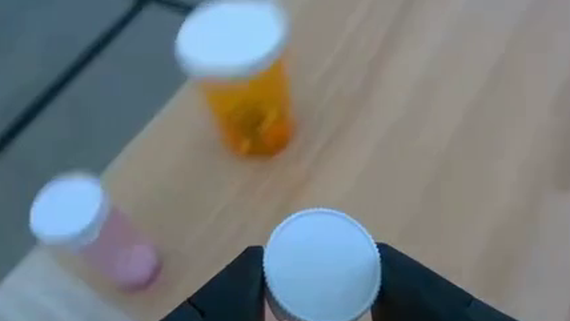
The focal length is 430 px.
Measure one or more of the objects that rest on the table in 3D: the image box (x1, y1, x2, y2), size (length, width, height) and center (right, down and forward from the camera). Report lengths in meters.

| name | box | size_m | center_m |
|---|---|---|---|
| pink bottle | [29, 173, 160, 290] | [0.027, 0.025, 0.063] | [-0.072, 0.033, 0.173] |

